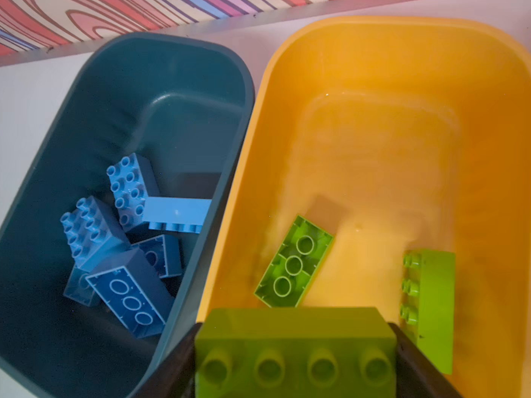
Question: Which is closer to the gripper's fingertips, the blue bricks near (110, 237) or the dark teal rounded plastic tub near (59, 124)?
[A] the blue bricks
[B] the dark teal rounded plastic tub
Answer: A

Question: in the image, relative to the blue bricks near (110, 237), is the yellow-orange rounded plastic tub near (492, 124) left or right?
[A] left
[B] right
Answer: B

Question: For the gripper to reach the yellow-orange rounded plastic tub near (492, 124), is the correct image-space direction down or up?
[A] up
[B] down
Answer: A

